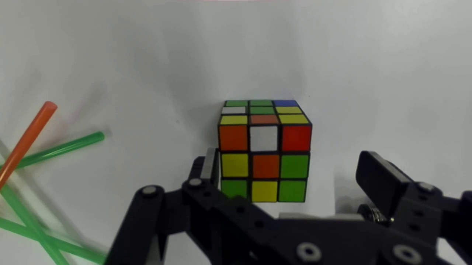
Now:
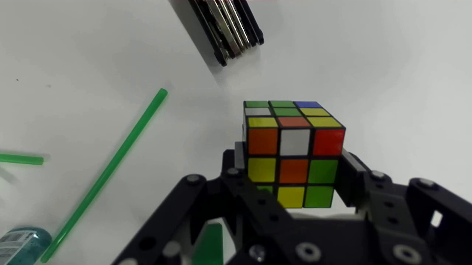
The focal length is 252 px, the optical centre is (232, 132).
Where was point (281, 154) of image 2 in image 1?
moved
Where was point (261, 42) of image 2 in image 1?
out of view
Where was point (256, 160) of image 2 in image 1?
moved
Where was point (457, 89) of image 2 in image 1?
out of view
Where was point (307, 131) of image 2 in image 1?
moved
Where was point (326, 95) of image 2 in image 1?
out of view
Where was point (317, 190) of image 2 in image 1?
moved
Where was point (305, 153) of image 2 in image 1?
moved
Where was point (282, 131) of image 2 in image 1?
moved
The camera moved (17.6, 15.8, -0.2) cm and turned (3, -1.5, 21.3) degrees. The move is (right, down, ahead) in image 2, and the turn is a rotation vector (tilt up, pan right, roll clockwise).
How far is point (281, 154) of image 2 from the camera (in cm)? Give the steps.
Match in image 1: it moved, so can't triangulate
Depth by eye ≈ 14.4 cm
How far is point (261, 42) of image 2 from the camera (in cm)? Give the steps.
Match in image 1: out of view, so can't triangulate
Depth by eye ≈ 22.0 cm
